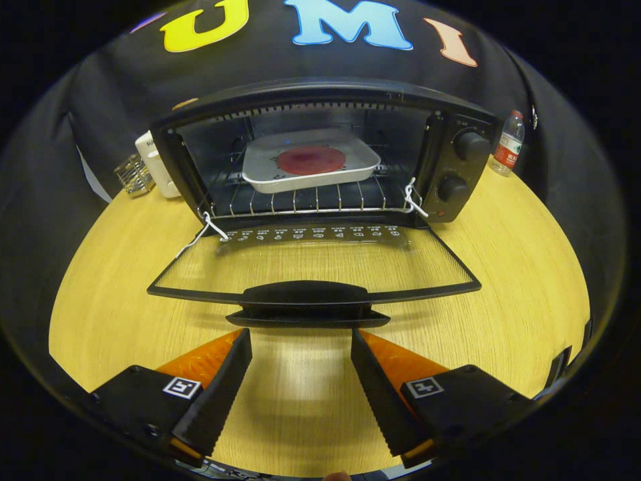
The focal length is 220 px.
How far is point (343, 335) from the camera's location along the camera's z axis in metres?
0.18

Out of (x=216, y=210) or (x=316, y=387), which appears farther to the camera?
(x=216, y=210)

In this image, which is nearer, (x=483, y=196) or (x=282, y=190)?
(x=282, y=190)

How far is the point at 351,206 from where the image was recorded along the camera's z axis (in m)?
0.24

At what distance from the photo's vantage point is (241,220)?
243 mm

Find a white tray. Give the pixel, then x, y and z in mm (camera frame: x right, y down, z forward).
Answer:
[310, 164], at (-10, -103, 244)

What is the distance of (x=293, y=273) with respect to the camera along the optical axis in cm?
22.9

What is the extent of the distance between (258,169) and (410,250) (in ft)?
0.68

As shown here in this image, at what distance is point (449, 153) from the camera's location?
0.18 meters

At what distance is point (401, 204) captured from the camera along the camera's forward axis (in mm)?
242

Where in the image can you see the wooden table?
(514, 267)

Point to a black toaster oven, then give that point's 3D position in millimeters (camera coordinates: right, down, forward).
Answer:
(454, 166), at (144, -92, 190)

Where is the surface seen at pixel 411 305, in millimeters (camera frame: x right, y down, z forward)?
(93, 74, 199)

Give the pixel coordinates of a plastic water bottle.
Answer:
(507,143)

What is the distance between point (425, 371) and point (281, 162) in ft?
0.89

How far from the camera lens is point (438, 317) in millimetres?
187

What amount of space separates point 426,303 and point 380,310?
5.2cm

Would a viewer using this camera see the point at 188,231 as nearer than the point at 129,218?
Yes

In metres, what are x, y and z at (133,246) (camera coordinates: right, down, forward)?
(-0.324, 0.007, 0.278)

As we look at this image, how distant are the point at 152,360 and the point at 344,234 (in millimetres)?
284

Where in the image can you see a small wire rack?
(134, 174)

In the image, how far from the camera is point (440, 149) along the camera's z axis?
0.588 ft
